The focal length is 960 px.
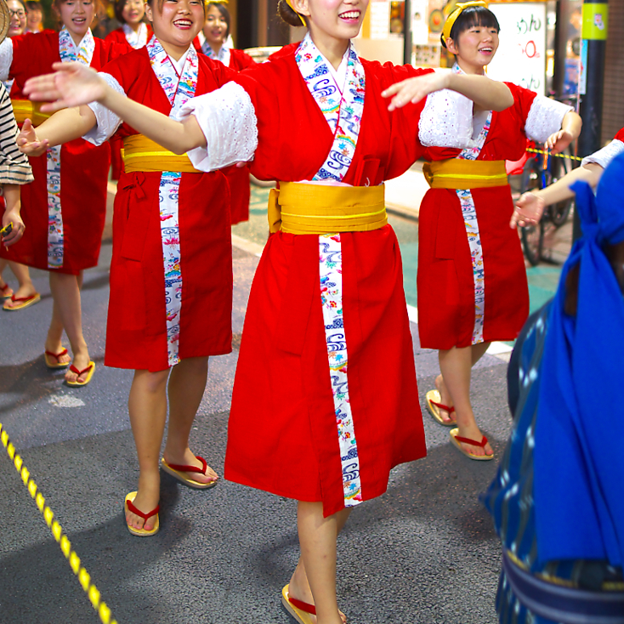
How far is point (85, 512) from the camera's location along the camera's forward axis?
384 centimetres

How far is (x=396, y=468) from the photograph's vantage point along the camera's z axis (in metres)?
4.23

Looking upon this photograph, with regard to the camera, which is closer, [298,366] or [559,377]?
[559,377]

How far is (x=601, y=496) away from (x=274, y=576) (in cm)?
198

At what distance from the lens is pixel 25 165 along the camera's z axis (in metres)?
4.19

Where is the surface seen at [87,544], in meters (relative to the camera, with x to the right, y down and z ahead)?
(-0.83, 0.85, 3.60)

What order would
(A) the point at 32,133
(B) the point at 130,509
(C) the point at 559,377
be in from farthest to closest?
(B) the point at 130,509, (A) the point at 32,133, (C) the point at 559,377

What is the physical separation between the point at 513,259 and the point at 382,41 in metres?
9.52

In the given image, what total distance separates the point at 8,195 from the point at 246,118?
1985 millimetres

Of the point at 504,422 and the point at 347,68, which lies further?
the point at 504,422

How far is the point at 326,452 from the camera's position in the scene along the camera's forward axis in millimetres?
2740

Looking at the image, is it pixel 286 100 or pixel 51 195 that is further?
pixel 51 195

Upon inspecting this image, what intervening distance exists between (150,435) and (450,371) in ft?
4.69

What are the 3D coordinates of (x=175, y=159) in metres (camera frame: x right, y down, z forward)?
(-0.52, -0.58, 3.66)

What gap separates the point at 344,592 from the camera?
129 inches

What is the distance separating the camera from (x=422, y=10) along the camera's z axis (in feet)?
40.1

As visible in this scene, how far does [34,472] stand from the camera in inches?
165

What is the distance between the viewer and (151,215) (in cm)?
367

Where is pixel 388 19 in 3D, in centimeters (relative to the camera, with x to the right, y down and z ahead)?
(105, -404, 1301)

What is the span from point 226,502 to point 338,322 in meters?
1.45

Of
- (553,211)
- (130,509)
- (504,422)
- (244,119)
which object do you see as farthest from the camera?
(553,211)

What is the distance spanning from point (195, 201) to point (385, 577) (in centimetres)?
156

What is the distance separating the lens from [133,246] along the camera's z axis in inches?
145
